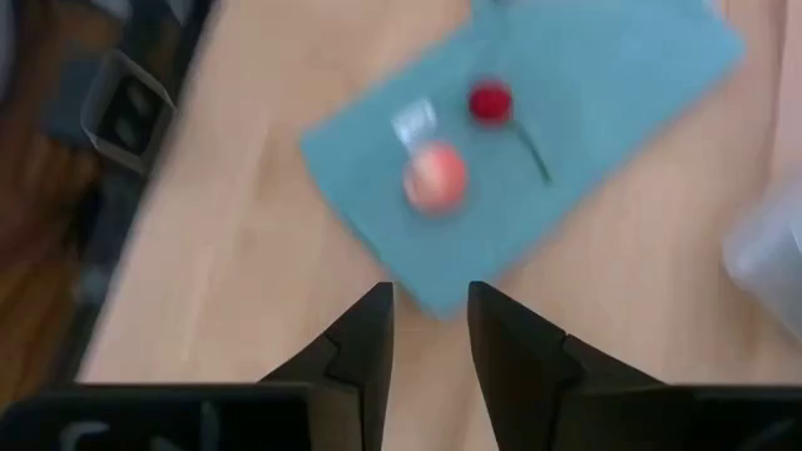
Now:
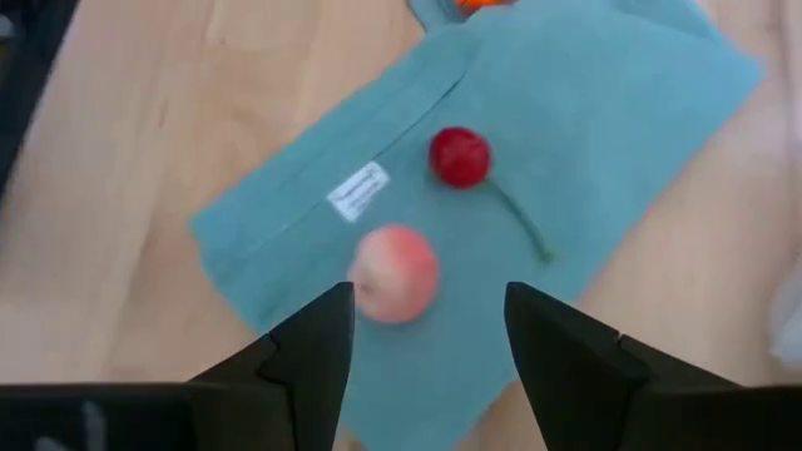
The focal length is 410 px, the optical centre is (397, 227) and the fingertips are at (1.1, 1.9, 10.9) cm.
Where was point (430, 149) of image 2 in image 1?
[468, 94]
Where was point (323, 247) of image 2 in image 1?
[388, 157]
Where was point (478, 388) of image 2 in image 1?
[490, 261]
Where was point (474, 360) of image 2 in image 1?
[489, 243]
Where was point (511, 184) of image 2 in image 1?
[528, 125]
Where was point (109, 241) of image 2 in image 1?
[243, 147]
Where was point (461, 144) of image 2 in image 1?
[491, 90]
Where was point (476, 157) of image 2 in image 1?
[502, 102]
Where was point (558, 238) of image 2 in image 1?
[560, 166]
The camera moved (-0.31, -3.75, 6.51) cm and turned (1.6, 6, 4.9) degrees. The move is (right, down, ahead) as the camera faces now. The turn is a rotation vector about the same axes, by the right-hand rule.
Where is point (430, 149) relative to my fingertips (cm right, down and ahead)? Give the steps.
Match in image 1: (468, 94)
Lens distortion: small
Without the rotation = (468, 94) rotated by (-1.6, -6, -4.9) degrees = (413, 104)
Parallax in y = 104 - 149 = -45 px
Pixels from centre = 104 - 227 = -123 px
Depth = (focal length * move down - pixels from centre * move ahead) / parallax = (410 * (-3.75) - (-123) * 6.51) / (-45) = (-1537.5 - (-800.73)) / (-45) = -736.77 / (-45) = 16.4 cm
Right of the camera = (x - centre x) * depth / focal length = (430 - 397) * 16.4 / 410 = 1.3 cm
Down from the camera = (y - centre y) * depth / focal length = (149 - 227) * 16.4 / 410 = -3.1 cm
From the fingertips = (right, down, depth) - fingertips = (1.3, -3.1, 16.4) - (1.1, 1.9, 10.9) = (0.2, -5.0, 5.5) cm
Between the fingers? no
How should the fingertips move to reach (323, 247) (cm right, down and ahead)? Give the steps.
Match in image 1: (388, 157)
Lens distortion: small
Without the rotation = (388, 157) rotated by (-1.6, -6, -4.9) degrees = (339, 171)
Parallax in y = 171 - 247 = -76 px
Pixels from centre = 171 - 227 = -56 px
Depth = (focal length * move down - pixels from centre * move ahead) / parallax = (410 * (-3.75) - (-56) * 6.51) / (-76) = (-1537.5 - (-364.56)) / (-76) = -1172.94 / (-76) = 15.4 cm
Right of the camera = (x - centre x) * depth / focal length = (323 - 397) * 15.4 / 410 = -2.8 cm
Down from the camera = (y - centre y) * depth / focal length = (247 - 227) * 15.4 / 410 = 0.8 cm
From the fingertips = (right, down, depth) - fingertips = (-2.8, 0.8, 15.4) - (1.1, 1.9, 10.9) = (-3.9, -1.1, 4.5) cm
Between the fingers? no
